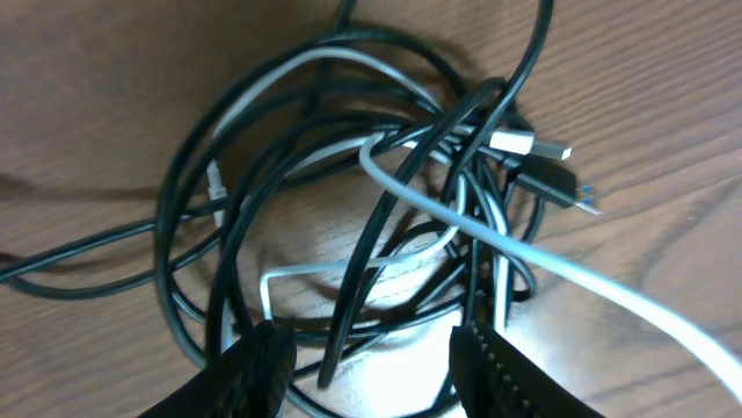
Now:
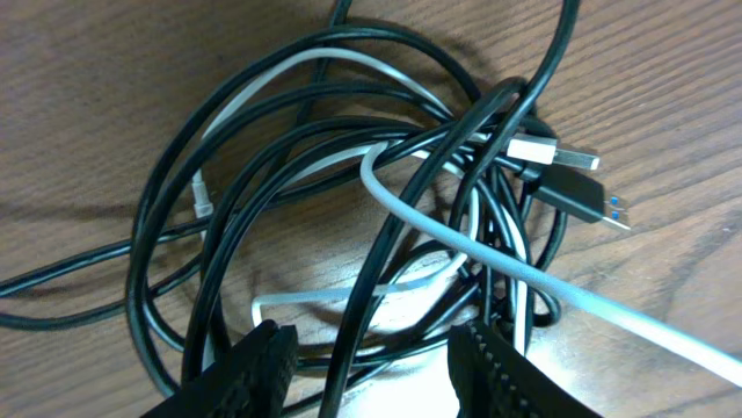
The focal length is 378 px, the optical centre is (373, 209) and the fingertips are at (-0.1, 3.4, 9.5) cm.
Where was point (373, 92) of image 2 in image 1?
[372, 89]
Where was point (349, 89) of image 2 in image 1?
[350, 87]
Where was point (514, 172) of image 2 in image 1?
[497, 162]
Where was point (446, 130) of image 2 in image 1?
[433, 123]
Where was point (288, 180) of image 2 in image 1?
[294, 168]
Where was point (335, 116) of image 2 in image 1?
[338, 110]
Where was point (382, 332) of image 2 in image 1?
[377, 308]
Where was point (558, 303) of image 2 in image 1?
[535, 280]
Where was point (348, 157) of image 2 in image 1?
[348, 147]
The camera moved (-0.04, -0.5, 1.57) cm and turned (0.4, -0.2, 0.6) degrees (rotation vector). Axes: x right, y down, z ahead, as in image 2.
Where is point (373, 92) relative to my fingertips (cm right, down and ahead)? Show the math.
Same point in image 1: (372, 89)
Lens distortion: small
Without the rotation = (372, 89) rotated by (-0.4, 0.2, -0.6) degrees = (372, 92)
Parallax in x = 372 - 373 = -1 px, too small to triangulate
Depth by eye ~ 13.7 cm
Right of the camera = (x - centre x) * depth / focal length = (373 - 373) * 13.7 / 378 = 0.0 cm
Down from the camera = (y - centre y) * depth / focal length = (92 - 209) * 13.7 / 378 = -4.2 cm
From the fingertips = (right, down, depth) - fingertips = (0.0, -4.2, 13.7) - (-0.1, 3.4, 9.5) = (0.1, -7.6, 4.2) cm
Is that point where the fingertips would close? no
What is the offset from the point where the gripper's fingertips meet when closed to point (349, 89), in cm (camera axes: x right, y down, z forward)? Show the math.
Same point in image 1: (350, 87)
Lens distortion: small
Without the rotation = (350, 87) rotated by (-0.4, 0.2, -0.6) degrees = (350, 90)
Parallax in x = 350 - 349 = 1 px, too small to triangulate
Depth by eye ~ 13.4 cm
Right of the camera = (x - centre x) * depth / focal length = (349 - 373) * 13.4 / 378 = -0.9 cm
Down from the camera = (y - centre y) * depth / focal length = (89 - 209) * 13.4 / 378 = -4.3 cm
From the fingertips = (right, down, depth) - fingertips = (-0.9, -4.3, 13.4) - (-0.1, 3.4, 9.5) = (-0.8, -7.7, 3.9) cm
Is that point where the fingertips would close? no
